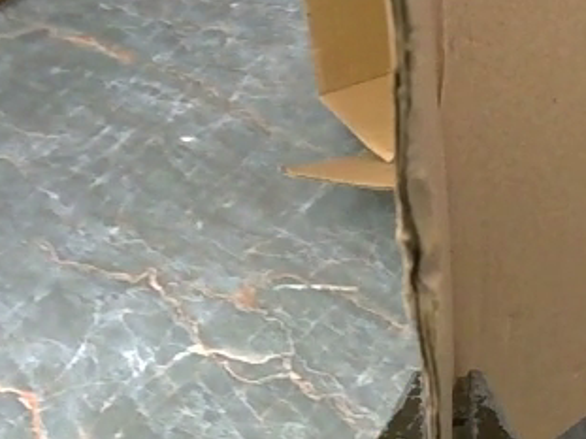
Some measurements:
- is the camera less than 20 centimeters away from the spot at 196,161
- no
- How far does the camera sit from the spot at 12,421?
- approximately 32.2 centimeters
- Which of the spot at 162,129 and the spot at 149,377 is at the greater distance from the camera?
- the spot at 162,129
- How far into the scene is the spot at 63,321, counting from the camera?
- approximately 34.8 centimeters
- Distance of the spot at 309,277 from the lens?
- approximately 32.8 centimeters
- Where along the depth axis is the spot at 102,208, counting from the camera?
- approximately 38.9 centimeters
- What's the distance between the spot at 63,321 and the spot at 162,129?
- approximately 11.2 centimeters
